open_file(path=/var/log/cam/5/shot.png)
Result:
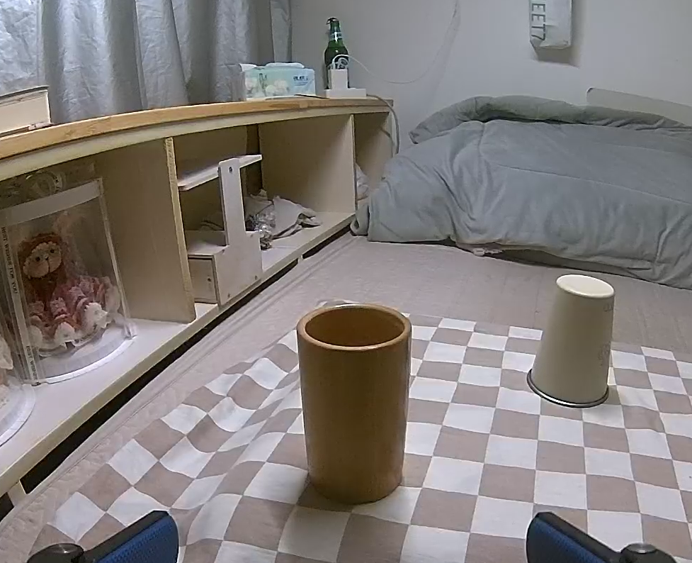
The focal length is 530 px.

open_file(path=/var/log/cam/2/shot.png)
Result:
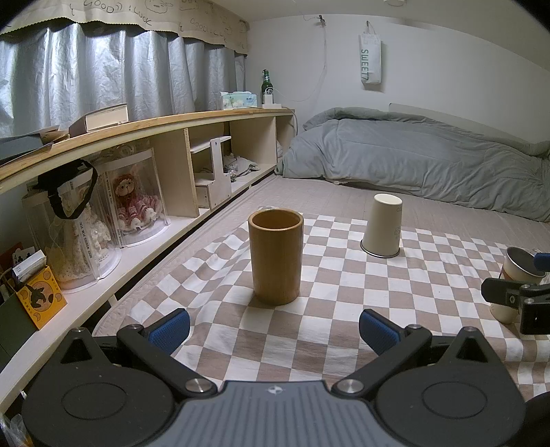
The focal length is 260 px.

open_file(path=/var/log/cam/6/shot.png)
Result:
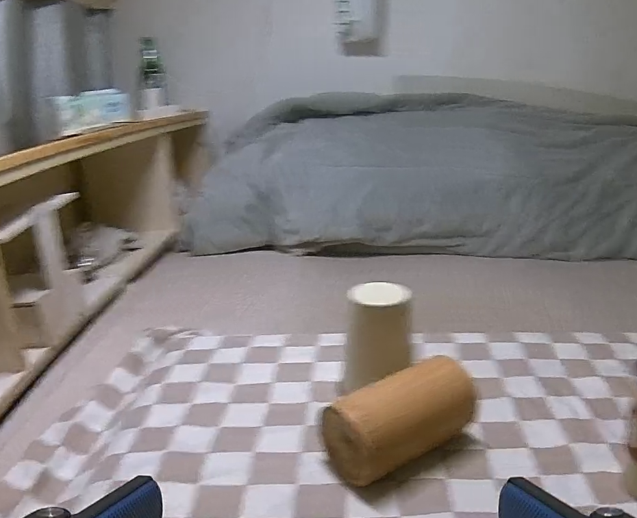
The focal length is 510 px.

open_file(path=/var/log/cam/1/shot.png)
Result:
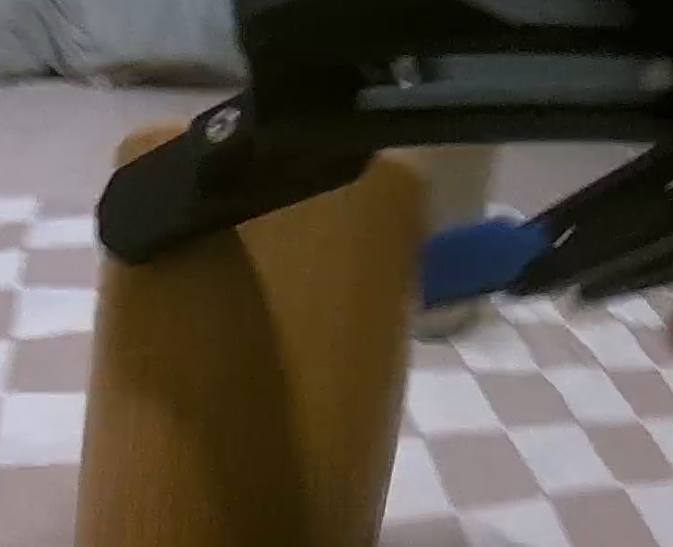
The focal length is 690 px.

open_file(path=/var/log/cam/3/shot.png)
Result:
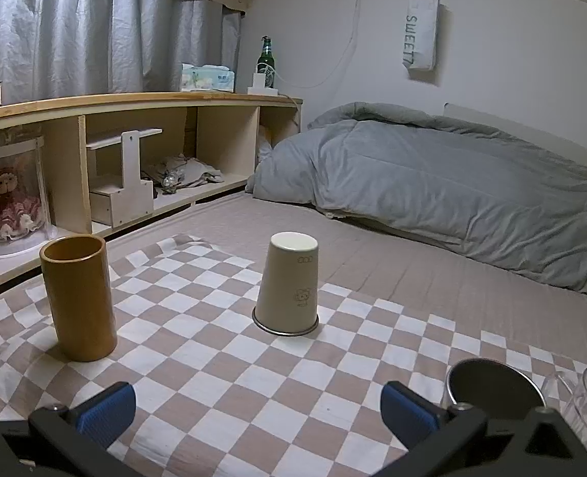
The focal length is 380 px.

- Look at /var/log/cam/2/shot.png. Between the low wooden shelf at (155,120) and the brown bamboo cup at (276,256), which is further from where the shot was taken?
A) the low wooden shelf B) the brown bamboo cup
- A
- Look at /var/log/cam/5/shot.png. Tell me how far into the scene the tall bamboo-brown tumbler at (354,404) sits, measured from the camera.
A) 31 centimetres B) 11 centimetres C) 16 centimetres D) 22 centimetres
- A
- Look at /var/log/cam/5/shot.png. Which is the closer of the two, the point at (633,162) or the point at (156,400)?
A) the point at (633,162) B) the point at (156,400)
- B
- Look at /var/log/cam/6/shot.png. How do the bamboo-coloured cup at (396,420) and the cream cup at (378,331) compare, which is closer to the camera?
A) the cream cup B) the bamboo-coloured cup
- B
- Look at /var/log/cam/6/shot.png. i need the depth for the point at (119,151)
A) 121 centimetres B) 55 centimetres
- A
